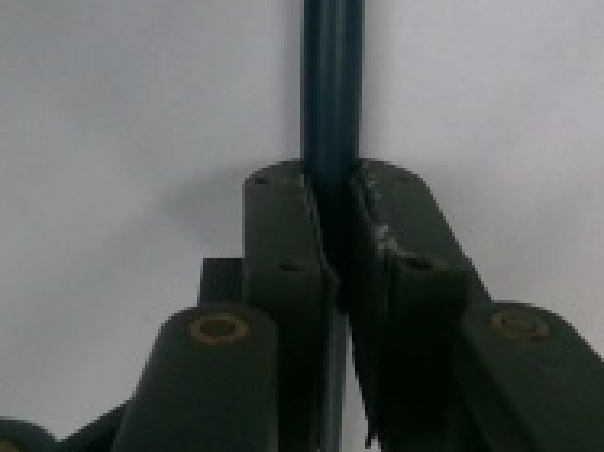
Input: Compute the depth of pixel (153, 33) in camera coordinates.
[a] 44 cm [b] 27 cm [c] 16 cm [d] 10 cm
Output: d
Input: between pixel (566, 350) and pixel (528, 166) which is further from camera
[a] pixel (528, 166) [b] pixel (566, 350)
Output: a
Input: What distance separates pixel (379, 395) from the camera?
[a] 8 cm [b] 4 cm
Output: a
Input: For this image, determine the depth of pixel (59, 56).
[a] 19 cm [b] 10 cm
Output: b
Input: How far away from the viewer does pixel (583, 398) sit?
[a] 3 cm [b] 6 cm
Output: b
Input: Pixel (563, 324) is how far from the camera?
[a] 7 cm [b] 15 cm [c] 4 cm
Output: a
